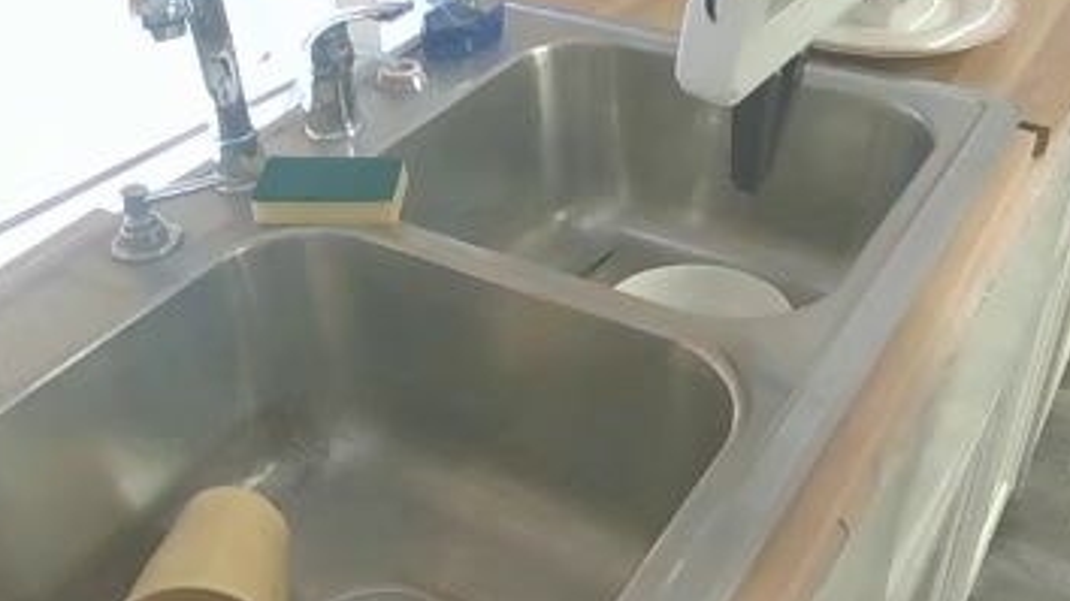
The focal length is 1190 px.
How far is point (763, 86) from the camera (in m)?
0.690
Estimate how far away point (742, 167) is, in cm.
74.0
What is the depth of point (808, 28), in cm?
68.7
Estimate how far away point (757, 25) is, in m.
0.620
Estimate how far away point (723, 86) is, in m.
0.620
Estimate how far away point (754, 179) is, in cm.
74.0
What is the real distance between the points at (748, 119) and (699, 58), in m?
0.104
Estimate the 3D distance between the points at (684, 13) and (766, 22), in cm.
4.7
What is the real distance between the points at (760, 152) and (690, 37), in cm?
12.9
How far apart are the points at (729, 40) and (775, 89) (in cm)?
10.1
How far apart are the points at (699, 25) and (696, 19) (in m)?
0.003
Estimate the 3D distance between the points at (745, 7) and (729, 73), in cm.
3.6
